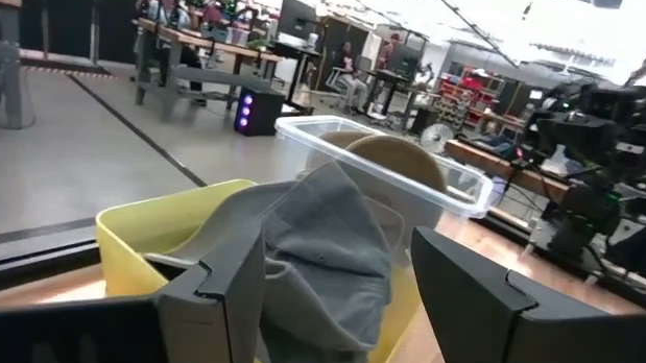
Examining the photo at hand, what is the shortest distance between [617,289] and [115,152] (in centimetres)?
277.3

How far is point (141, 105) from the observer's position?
357.9 cm

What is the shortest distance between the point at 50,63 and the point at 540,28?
597.3 cm

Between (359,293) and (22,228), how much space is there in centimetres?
183.9

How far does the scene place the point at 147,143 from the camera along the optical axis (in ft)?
8.987

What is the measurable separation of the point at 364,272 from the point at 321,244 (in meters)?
0.048

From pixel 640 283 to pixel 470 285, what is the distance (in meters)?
0.776

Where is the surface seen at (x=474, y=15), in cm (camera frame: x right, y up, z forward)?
(216.3, 237.9, 478.6)

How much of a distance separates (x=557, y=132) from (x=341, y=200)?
367 mm

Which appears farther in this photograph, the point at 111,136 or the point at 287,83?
the point at 287,83

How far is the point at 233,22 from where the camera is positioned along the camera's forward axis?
3.246 meters

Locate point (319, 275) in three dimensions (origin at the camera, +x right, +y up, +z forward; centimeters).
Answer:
(-0.3, -8.7, 31.2)

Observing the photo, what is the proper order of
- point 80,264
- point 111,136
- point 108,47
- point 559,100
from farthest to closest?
point 108,47 → point 111,136 → point 559,100 → point 80,264

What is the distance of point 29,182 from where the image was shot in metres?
1.840

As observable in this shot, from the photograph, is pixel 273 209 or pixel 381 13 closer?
pixel 273 209

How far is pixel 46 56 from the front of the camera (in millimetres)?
3530

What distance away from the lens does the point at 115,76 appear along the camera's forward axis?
4.319 m

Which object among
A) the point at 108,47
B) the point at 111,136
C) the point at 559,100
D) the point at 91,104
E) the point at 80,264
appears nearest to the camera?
the point at 80,264

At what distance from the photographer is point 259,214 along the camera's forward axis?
1.206 ft

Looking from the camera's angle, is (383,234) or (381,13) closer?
(383,234)

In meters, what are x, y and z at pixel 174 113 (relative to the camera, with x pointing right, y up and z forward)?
(-1.591, 0.734, 3.643)

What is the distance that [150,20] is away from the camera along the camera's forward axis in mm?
3287

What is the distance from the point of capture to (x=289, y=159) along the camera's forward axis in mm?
401
